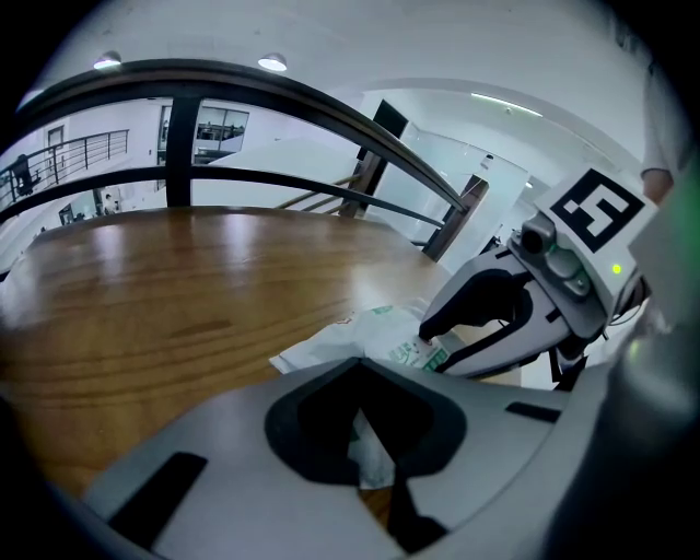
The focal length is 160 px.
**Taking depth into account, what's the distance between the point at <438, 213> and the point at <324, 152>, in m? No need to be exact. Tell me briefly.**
2.6 meters

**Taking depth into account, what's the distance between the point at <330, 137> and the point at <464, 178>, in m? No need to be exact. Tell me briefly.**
2.7 meters

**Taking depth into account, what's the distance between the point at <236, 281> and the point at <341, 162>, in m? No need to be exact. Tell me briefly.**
2.3 meters

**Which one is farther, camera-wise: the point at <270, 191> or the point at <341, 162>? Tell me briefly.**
Probably the point at <341, 162>.

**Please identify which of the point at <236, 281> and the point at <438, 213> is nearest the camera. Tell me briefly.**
The point at <236, 281> sits closer.

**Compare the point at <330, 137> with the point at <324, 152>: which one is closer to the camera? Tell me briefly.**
Looks like the point at <324, 152>.

